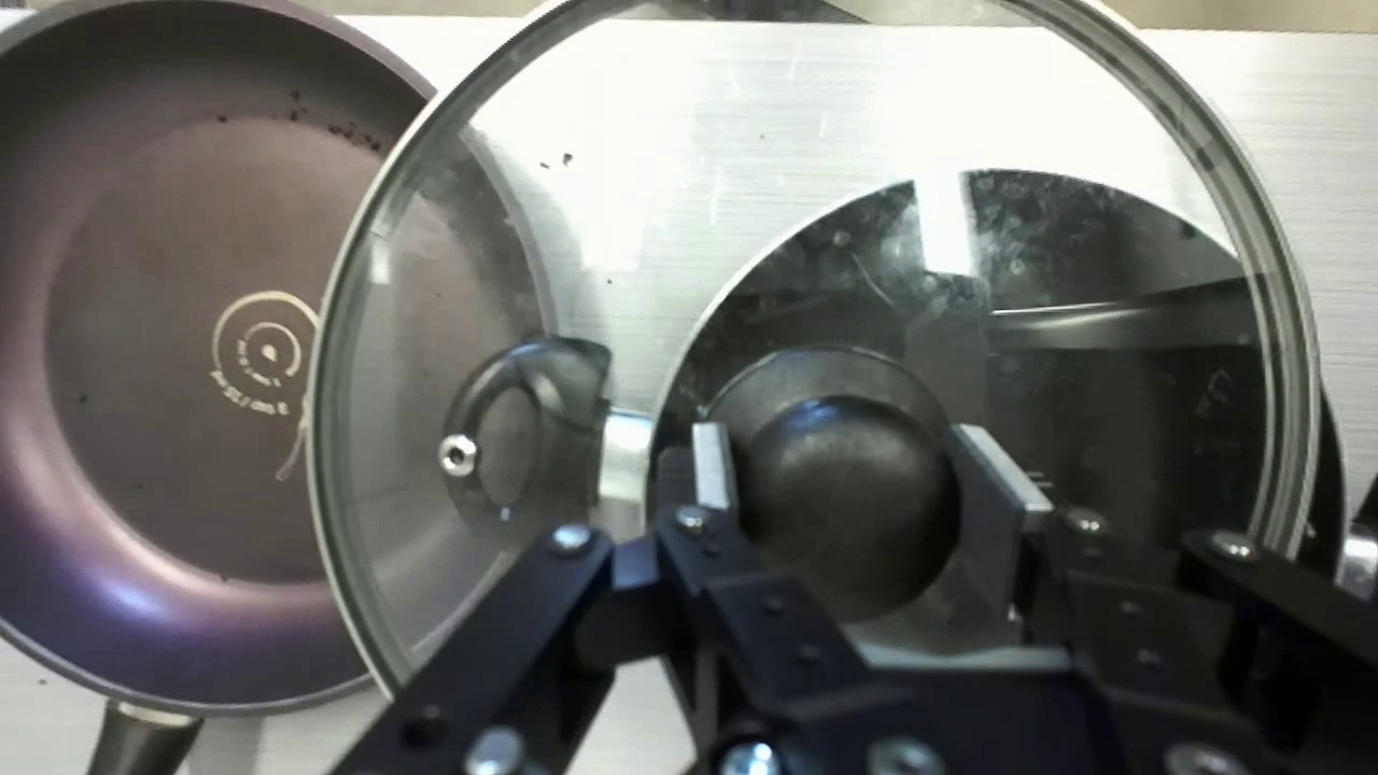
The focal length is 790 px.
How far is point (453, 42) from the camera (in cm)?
37.0
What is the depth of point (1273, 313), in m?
0.192
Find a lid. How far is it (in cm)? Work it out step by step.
Pixel: (920, 222)
Edges: (315, 358), (1301, 282)
Apparent size = √((1301 - 315)² + (358 - 282)²) = 989 px
Physical size ≈ 23.6 cm
Distance = focal length · physical size / apparent size = 790 · 23.6 / 989 = 18.9 cm
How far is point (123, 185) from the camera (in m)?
0.381
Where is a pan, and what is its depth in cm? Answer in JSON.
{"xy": [208, 114], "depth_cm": 37.2}
